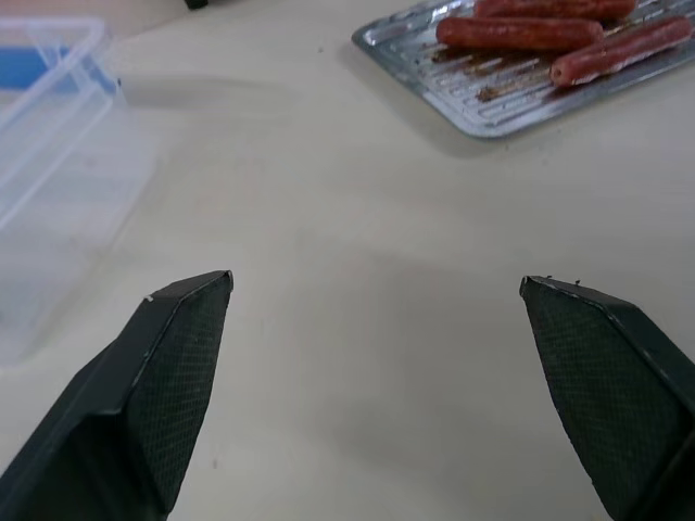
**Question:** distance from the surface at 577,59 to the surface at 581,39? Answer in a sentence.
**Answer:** The Euclidean distance from the surface at 577,59 to the surface at 581,39 measures 29 millimeters.

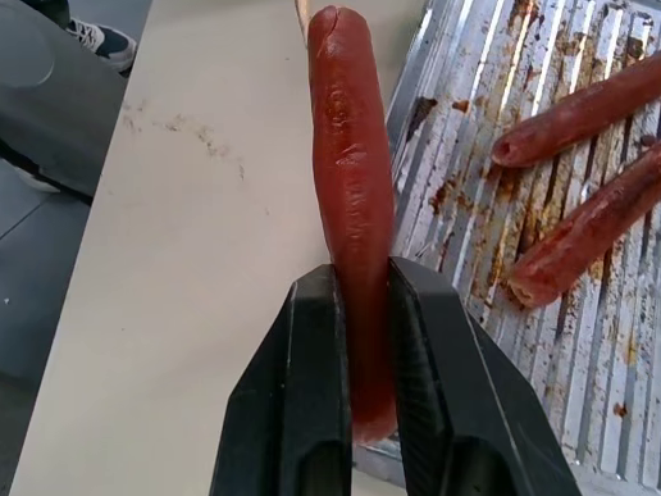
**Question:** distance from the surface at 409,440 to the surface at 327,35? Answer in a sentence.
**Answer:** The Euclidean distance from the surface at 409,440 to the surface at 327,35 measures 76 millimeters.

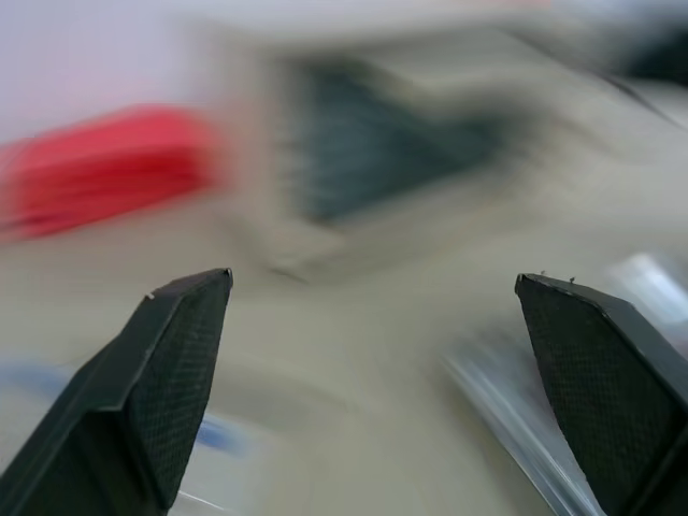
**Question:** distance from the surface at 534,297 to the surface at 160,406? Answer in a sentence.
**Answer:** The Euclidean distance from the surface at 534,297 to the surface at 160,406 measures 78 millimeters.

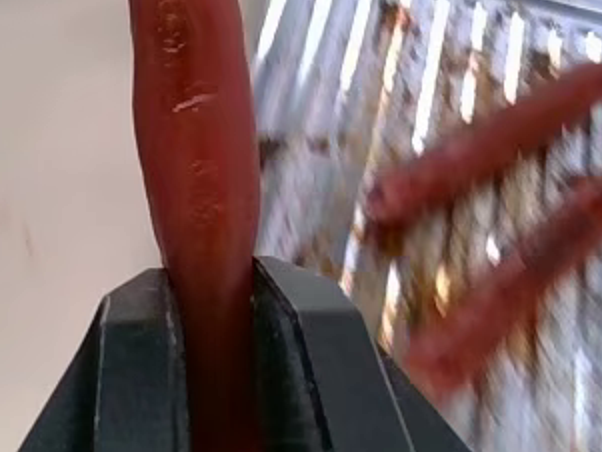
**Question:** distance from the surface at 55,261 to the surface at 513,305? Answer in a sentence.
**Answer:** The Euclidean distance from the surface at 55,261 to the surface at 513,305 measures 118 millimeters.

